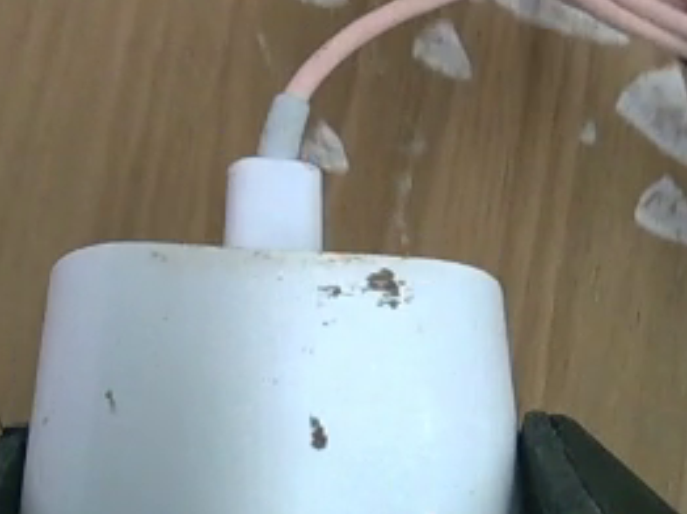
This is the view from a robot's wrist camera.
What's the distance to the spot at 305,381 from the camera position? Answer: It's about 8.3 centimetres away.
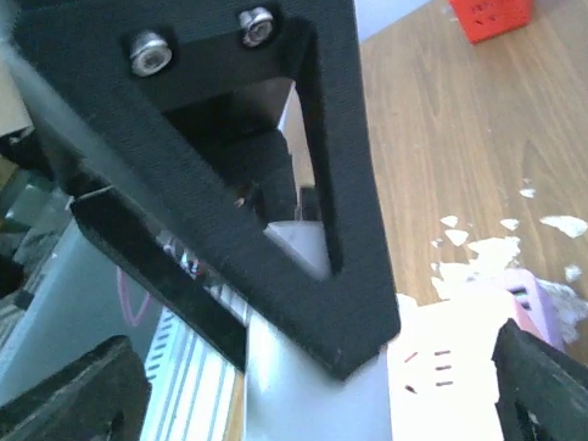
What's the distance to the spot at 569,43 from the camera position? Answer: It's about 38.4 centimetres away.
